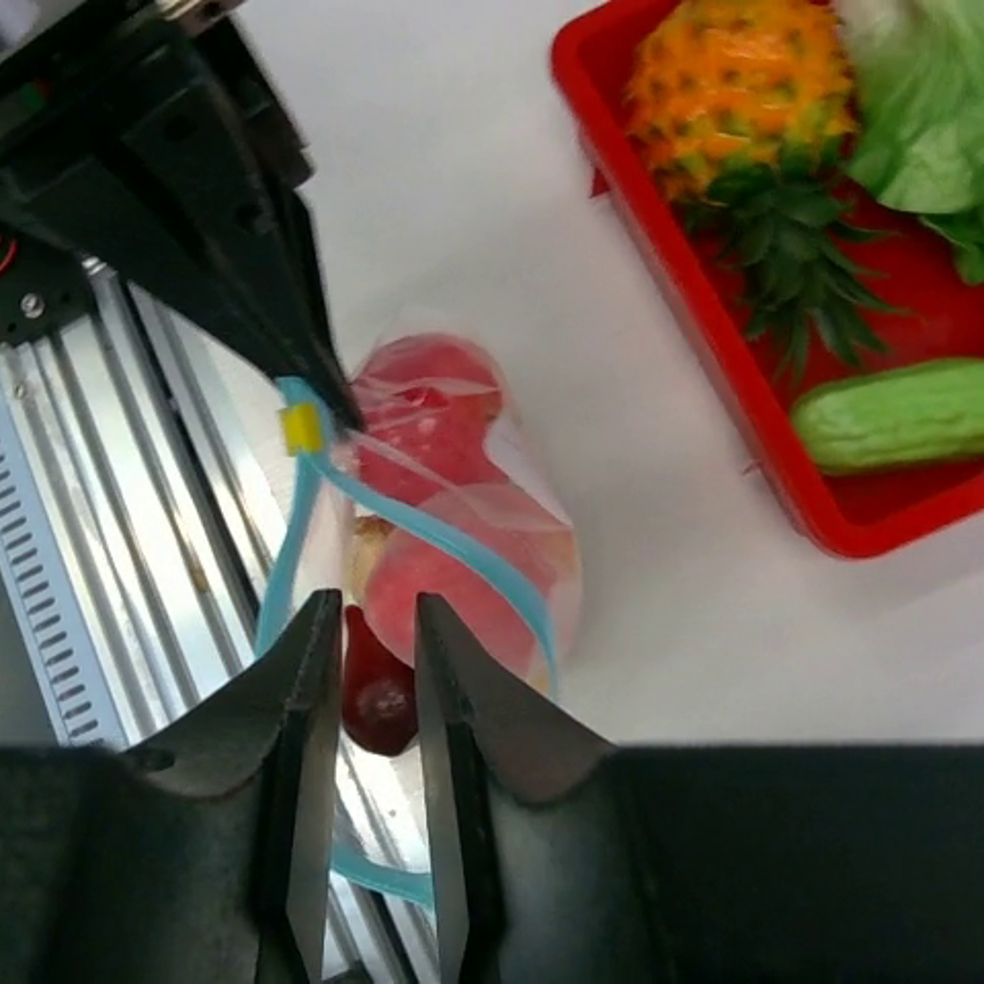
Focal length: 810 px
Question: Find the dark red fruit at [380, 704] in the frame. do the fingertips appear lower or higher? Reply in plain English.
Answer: In the frame, the fingertips appear higher than the dark red fruit at [380, 704].

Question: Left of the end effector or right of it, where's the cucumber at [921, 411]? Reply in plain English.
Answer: Looks like right.

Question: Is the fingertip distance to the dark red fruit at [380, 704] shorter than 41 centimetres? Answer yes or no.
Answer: Yes.

